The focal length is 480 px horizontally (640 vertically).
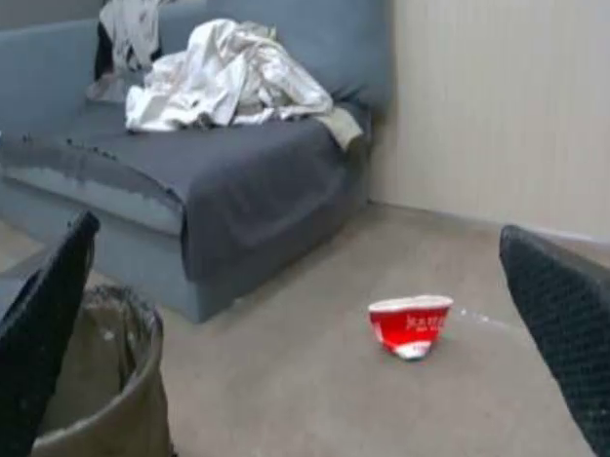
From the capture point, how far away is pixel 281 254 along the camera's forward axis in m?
1.251

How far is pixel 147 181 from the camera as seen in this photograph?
102.9 centimetres

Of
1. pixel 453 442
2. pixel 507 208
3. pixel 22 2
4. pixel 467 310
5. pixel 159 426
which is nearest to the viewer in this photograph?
pixel 159 426

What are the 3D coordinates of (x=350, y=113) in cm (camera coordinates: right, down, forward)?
(12.6, -24.5, 138.9)

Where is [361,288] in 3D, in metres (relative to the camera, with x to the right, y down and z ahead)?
(0.132, 0.111, 1.159)

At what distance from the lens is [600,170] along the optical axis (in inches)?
47.45

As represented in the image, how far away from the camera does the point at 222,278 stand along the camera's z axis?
3.586 ft

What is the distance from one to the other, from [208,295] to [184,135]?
1.164 feet

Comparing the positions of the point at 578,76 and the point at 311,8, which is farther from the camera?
the point at 311,8

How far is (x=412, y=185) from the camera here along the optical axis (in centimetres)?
151.1

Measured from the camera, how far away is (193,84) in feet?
4.407

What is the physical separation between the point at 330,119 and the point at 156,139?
1.527ft

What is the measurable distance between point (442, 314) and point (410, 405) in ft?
0.560

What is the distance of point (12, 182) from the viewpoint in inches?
64.67

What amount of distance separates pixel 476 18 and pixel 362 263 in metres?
0.562

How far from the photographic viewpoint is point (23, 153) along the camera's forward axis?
4.761 ft

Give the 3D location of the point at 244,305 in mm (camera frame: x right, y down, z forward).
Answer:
(-149, 141, 1142)

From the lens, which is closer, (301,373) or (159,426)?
(159,426)

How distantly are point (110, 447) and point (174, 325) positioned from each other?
643 millimetres

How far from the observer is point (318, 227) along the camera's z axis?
4.420 ft

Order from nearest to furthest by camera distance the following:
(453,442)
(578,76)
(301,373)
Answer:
(453,442)
(301,373)
(578,76)

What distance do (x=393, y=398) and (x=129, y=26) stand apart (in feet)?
5.159

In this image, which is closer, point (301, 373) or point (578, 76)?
point (301, 373)
